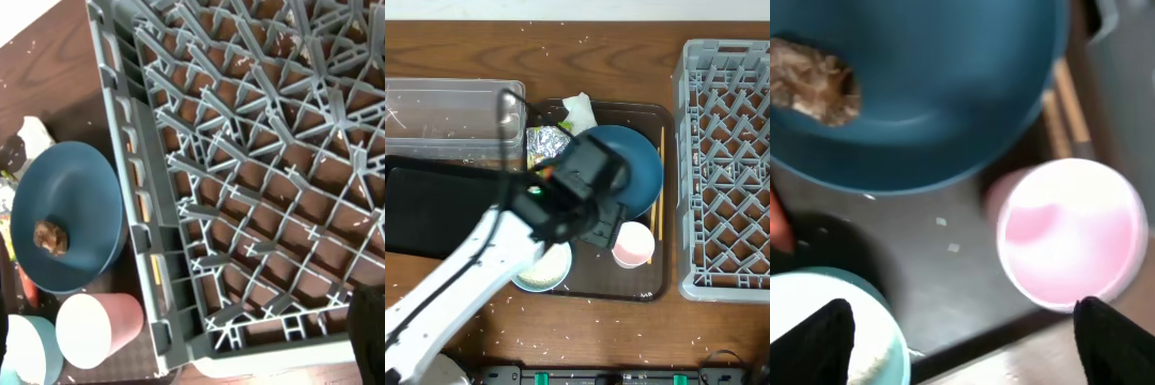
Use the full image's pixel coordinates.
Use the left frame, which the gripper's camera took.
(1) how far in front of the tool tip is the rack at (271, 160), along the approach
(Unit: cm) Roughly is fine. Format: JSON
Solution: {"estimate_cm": 29}
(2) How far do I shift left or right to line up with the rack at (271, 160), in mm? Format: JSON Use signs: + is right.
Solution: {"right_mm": 97}
